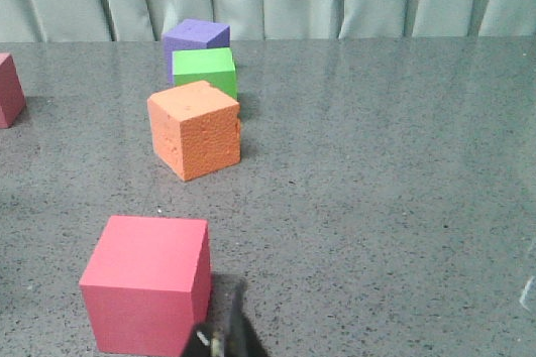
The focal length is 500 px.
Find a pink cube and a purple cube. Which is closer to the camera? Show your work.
Pink cube: at (145, 284), depth ≈ 26.5 cm
Purple cube: at (194, 33), depth ≈ 57.2 cm
Depths: 26.5 < 57.2
Answer: pink cube
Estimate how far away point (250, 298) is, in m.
0.334
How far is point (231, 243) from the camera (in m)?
0.378
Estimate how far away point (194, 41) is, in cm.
55.7
